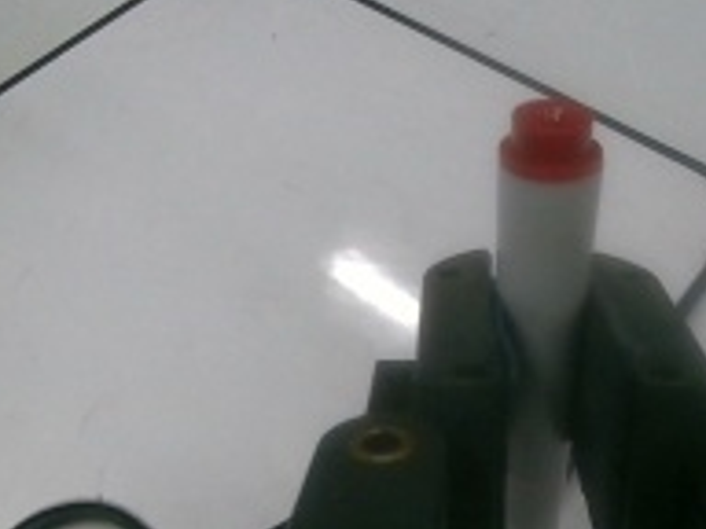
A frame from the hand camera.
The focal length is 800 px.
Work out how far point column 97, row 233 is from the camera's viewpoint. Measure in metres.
It's roughly 0.223 metres from the lens.
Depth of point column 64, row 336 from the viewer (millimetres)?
Around 205 millimetres.
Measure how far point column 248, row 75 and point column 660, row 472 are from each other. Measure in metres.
Just about 0.205 metres.
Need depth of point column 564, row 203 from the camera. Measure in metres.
The camera is 0.082 metres from point column 564, row 203.
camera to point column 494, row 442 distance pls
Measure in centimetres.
Maybe 7.7 centimetres.
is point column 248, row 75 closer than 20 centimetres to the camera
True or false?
False.
